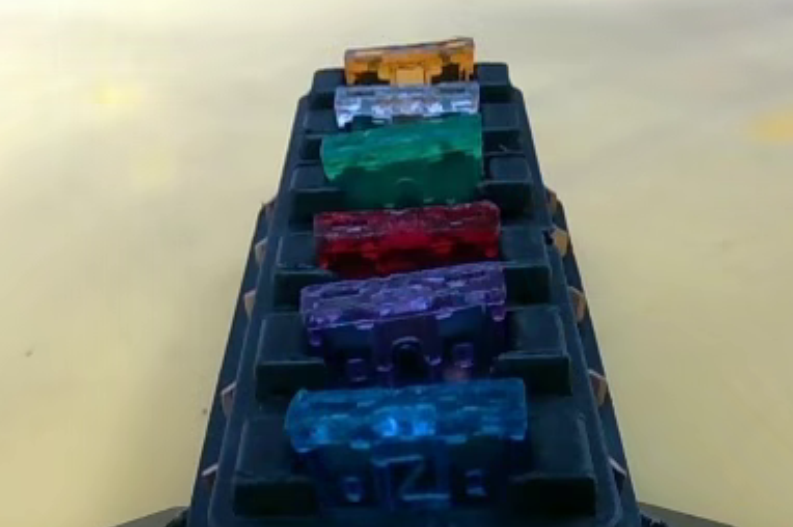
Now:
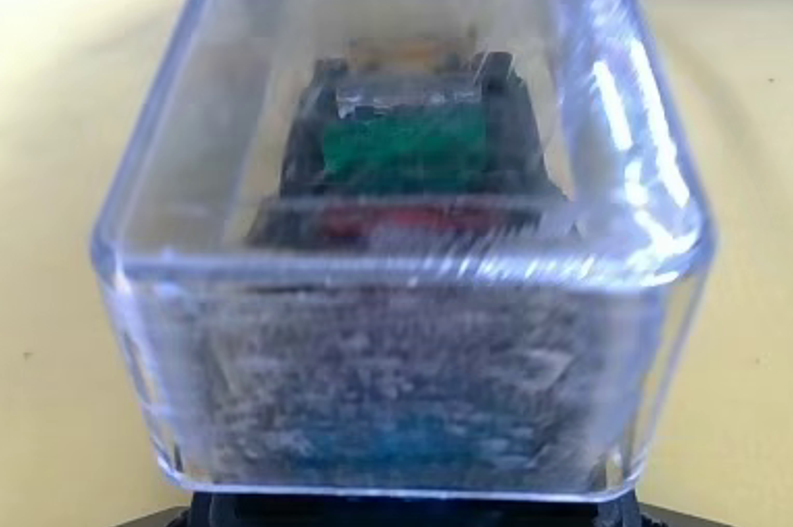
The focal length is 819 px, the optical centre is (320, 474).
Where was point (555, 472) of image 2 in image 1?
moved
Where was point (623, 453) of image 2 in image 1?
moved
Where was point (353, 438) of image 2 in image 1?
moved
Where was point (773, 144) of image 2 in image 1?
out of view
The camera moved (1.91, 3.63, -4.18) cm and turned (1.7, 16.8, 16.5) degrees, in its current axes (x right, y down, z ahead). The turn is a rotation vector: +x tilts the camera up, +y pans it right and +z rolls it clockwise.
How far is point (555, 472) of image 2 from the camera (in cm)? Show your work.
Match in image 1: it moved, so can't triangulate
Depth ≈ 6.1 cm
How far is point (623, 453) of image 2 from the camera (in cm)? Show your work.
Match in image 1: it moved, so can't triangulate
Depth ≈ 6.0 cm
